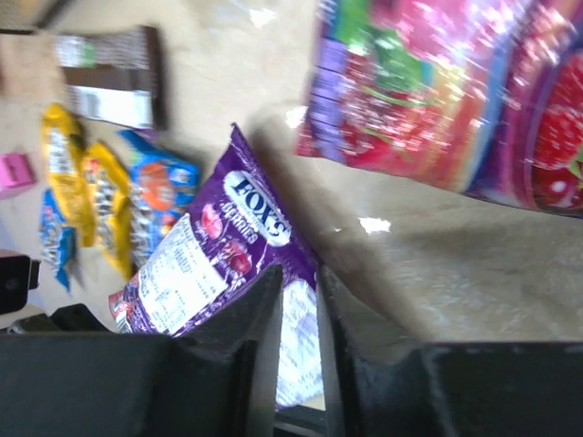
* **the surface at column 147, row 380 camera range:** 3 cm
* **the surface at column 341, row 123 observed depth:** 12 cm
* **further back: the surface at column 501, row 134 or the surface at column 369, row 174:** the surface at column 369, row 174
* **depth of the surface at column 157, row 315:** 21 cm
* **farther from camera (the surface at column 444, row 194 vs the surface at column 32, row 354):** the surface at column 444, row 194
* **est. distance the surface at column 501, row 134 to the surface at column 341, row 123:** 5 cm
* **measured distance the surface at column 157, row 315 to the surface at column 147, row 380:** 20 cm
